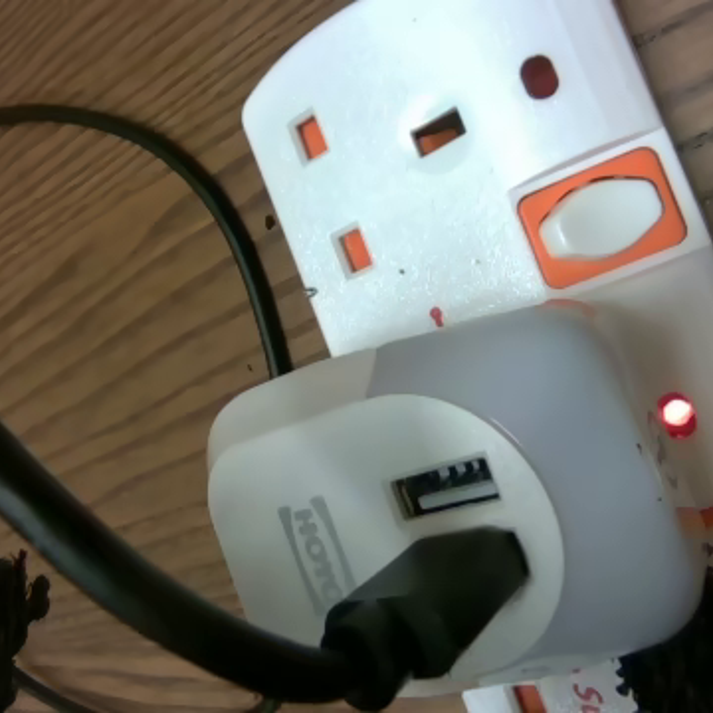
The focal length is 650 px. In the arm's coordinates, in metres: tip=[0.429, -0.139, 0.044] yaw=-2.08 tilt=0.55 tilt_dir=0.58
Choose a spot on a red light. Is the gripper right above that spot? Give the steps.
Red light: at (676, 408)
Going straight down, the gripper lands at: (337, 589)
Gap right in the image ~ 0.041 m
Gap up in the image ~ 0.027 m
Image right, in the arm's axes = (cos(yaw), sin(yaw)) = (cos(-2.08), sin(-2.08)) = (-0.487, -0.873)
Image up, in the arm's axes = (-sin(yaw), cos(yaw)) = (0.873, -0.487)
Move = gap right * image right + gap up * image up = 0.041 * (-0.487, -0.873) + 0.027 * (0.873, -0.487) = (0.004, -0.049) m
New position = tip + move = (0.429, -0.139) + (0.004, -0.049) = (0.433, -0.188) m
Distance to move = sqrt(0.004**2 + (-0.049)**2) = 0.049 m
Lined up (within 0.02 m)? 0.049 >= 0.02, so no
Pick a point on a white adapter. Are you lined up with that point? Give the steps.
White adapter: at (466, 426)
Going straight down, the gripper lands at: (337, 589)
Gap right in the image ~ 0.020 m
Gap up in the image ~ 0.030 m
Image right, in the arm's axes = (cos(yaw), sin(yaw)) = (cos(-2.08), sin(-2.08)) = (-0.487, -0.873)
Image up, in the arm's axes = (-sin(yaw), cos(yaw)) = (0.873, -0.487)
Move = gap right * image right + gap up * image up = 0.020 * (-0.487, -0.873) + 0.030 * (0.873, -0.487) = (0.016, -0.032) m
New position = tip + move = (0.429, -0.139) + (0.016, -0.032) = (0.445, -0.171) m
Distance to move = sqrt(0.016**2 + (-0.032)**2) = 0.036 m
Lined up (within 0.02 m)? 0.036 >= 0.02, so no
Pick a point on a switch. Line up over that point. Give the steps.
Switch: at (607, 214)
Going straight down, the gripper lands at: (337, 589)
Gap right in the image ~ 0.029 m
Gap up in the image ~ 0.055 m
Image right, in the arm's axes = (cos(yaw), sin(yaw)) = (cos(-2.08), sin(-2.08)) = (-0.487, -0.873)
Image up, in the arm's axes = (-sin(yaw), cos(yaw)) = (0.873, -0.487)
Move = gap right * image right + gap up * image up = 0.029 * (-0.487, -0.873) + 0.055 * (0.873, -0.487) = (0.034, -0.052) m
New position = tip + move = (0.429, -0.139) + (0.034, -0.052) = (0.463, -0.191) m
Distance to move = sqrt(0.034**2 + (-0.052)**2) = 0.062 m
Lined up before the move (within 0.02 m)? 0.062 >= 0.02, so no
